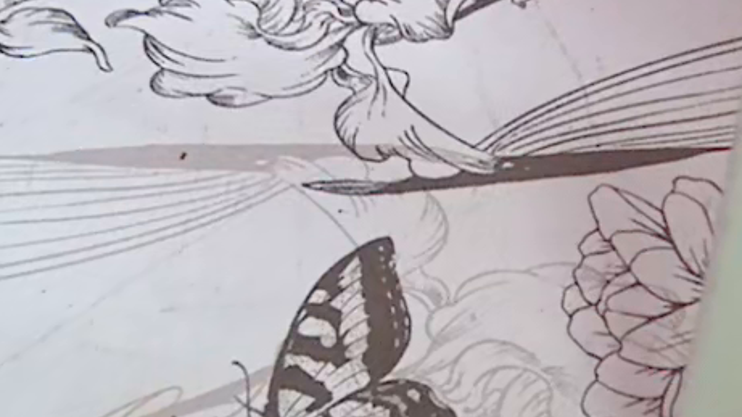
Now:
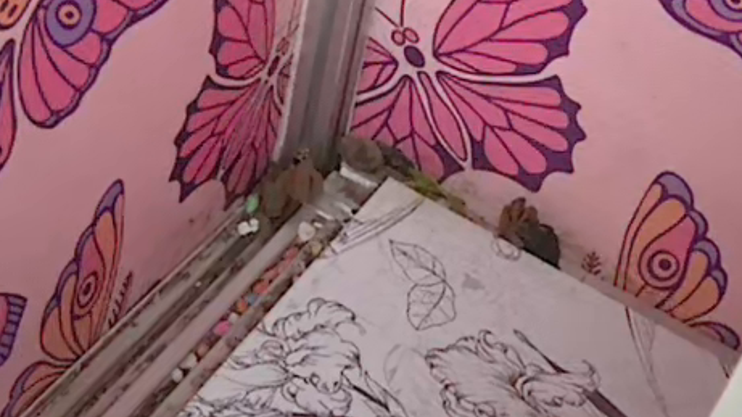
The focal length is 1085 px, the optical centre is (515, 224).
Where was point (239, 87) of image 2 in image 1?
out of view
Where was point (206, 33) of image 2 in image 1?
out of view
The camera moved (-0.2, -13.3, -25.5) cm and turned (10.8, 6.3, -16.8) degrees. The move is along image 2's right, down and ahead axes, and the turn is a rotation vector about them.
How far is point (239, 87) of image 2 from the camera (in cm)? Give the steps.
Same point in image 1: out of view, so can't triangulate
Depth by eye ≈ 62.1 cm
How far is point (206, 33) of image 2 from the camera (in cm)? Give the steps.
Same point in image 1: out of view, so can't triangulate
Depth by eye ≈ 55.4 cm
